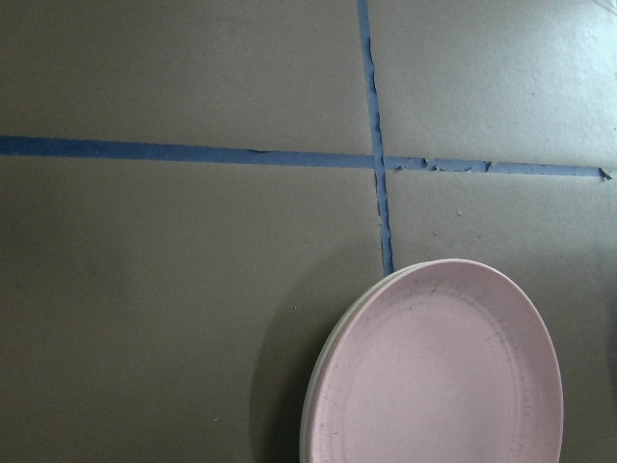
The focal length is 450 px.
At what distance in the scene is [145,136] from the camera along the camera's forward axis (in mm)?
260

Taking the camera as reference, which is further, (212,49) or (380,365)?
(380,365)

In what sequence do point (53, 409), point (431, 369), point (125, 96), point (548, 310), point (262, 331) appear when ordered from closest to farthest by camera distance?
point (53, 409) < point (125, 96) < point (262, 331) < point (431, 369) < point (548, 310)

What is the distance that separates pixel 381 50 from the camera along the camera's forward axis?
35.0 centimetres

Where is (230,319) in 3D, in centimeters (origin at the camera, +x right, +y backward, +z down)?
(-4.8, -27.4, 5.2)

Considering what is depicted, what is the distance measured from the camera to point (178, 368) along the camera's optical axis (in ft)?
0.842

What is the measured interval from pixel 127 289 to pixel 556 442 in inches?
13.52

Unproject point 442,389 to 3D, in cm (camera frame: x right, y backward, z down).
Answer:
(9.9, -33.0, 11.4)

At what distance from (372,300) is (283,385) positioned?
0.079 metres

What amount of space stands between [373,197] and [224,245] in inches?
4.74

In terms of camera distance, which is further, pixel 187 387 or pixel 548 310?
pixel 548 310

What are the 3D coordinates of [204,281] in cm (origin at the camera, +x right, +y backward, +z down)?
(-6.2, -26.8, 2.8)

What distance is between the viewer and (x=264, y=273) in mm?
287

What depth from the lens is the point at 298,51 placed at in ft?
1.031

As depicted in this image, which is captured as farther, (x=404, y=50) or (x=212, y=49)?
(x=404, y=50)

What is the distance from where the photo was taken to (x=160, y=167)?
0.262 metres

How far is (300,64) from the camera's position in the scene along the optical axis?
1.031ft

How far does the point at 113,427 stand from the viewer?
238 mm

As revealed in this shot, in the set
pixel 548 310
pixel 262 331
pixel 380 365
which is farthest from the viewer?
pixel 548 310

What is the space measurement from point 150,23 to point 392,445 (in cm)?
31.1

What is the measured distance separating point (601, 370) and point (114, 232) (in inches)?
18.30

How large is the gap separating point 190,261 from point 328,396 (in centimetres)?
11.9

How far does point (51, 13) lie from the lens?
0.243 meters
